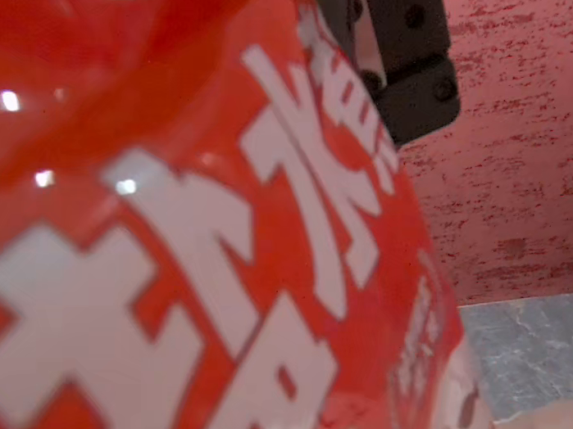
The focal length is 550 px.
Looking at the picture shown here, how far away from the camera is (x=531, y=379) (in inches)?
22.89

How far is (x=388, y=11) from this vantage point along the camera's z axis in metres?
0.20

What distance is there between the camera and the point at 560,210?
71.0 cm

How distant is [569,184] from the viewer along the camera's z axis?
0.69m

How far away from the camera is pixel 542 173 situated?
0.69m

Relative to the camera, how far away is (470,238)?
73.5 centimetres
